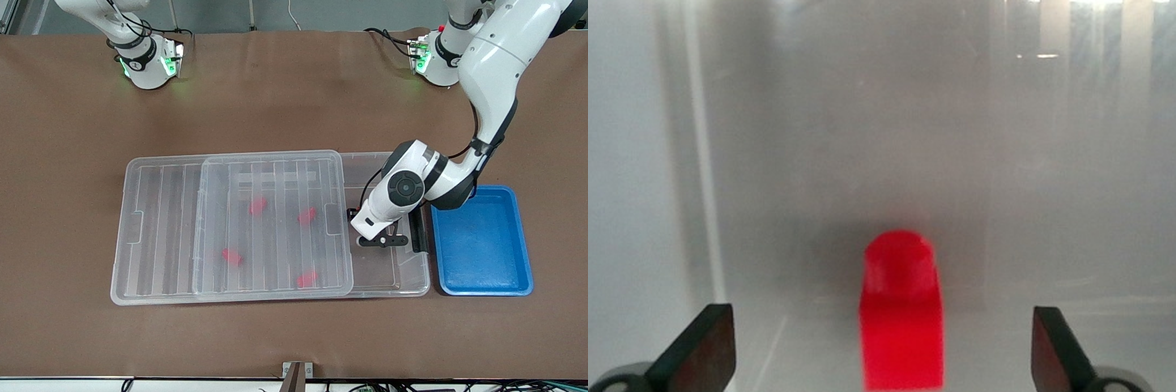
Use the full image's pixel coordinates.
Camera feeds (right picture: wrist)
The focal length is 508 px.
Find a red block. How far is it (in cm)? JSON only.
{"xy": [902, 312], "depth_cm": 18.4}
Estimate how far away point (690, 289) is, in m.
0.222
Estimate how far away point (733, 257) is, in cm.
21.8
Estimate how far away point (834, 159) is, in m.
0.208
